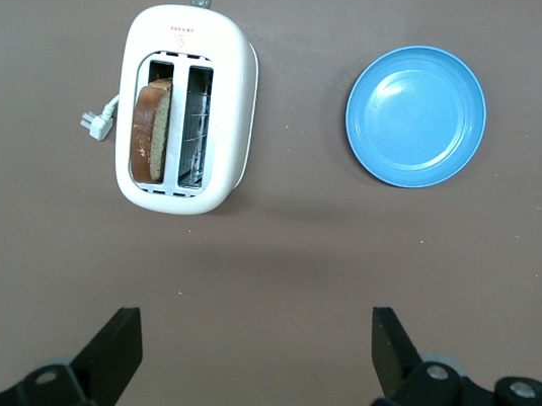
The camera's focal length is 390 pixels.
Sideways adjustment for the toaster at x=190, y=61, in inches? Leave out the unit. Positive means right. -3.3
In the wrist cam, what up/down offset separates the end effector's pointing axis from the toaster, in inches? Leave out the unit. Positive means down. -5.9
